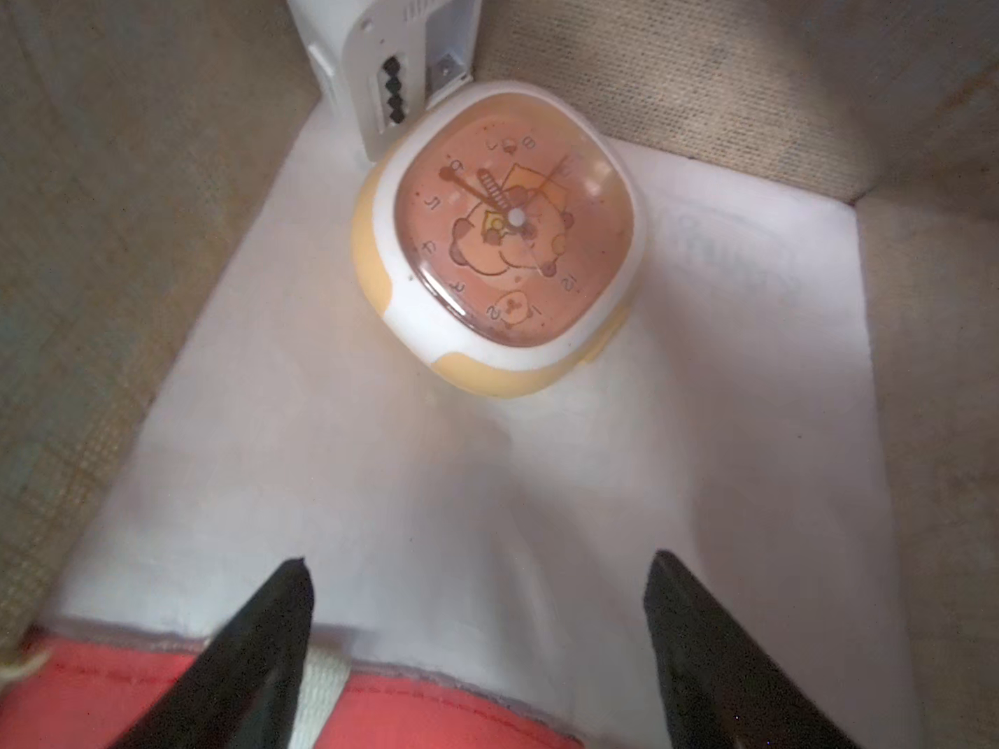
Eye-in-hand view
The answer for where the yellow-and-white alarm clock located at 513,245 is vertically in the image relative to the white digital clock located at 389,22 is down.
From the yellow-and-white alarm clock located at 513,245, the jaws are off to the left as seen in the photo.
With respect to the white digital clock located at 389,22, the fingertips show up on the right side of the frame.
